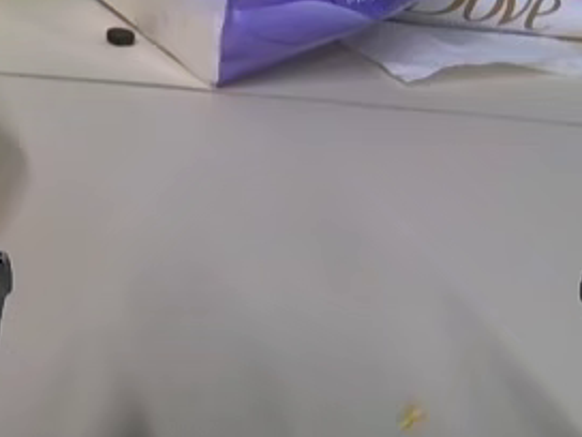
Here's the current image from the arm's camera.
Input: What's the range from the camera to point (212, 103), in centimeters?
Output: about 27.0 centimeters
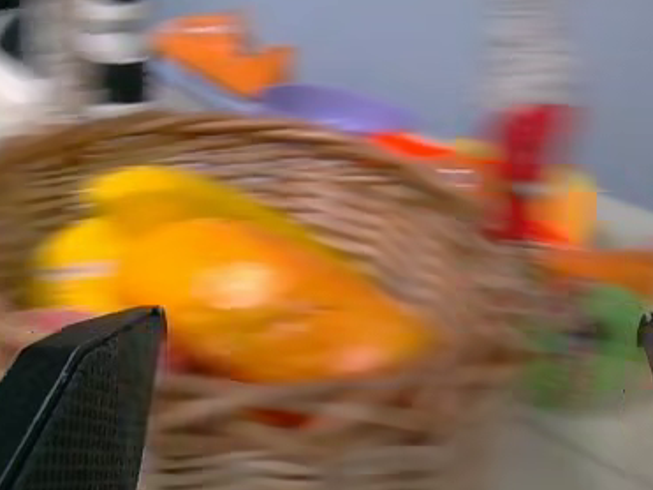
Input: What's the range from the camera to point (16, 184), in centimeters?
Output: about 25.8 centimeters
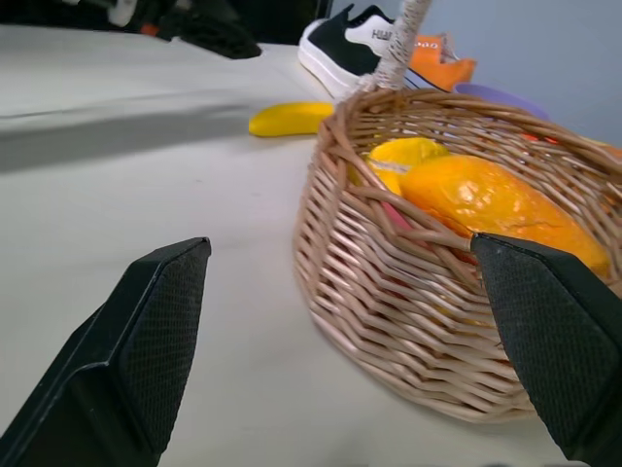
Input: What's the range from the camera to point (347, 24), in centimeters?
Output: about 54.5 centimeters
